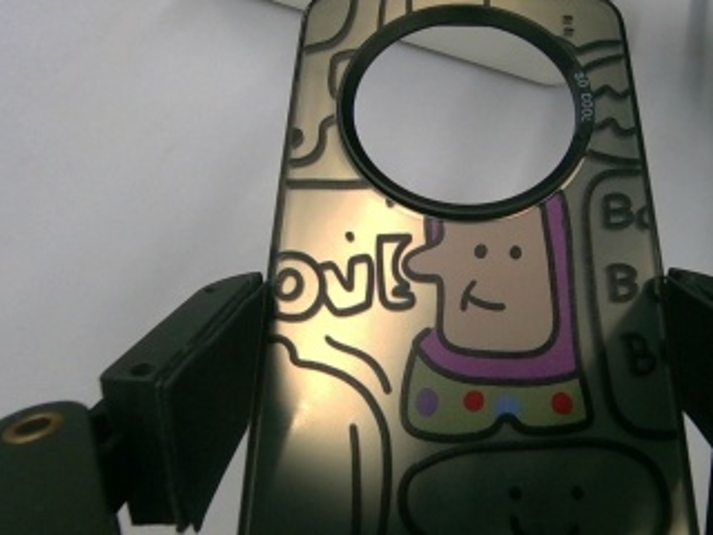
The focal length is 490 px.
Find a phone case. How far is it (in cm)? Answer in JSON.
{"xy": [466, 409], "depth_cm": 7.9}
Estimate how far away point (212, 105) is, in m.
0.267
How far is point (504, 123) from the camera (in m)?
0.273
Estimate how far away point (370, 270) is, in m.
0.088
